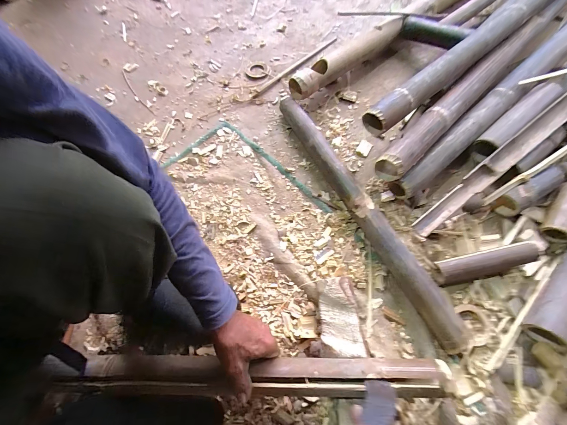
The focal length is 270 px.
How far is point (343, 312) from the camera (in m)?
0.474
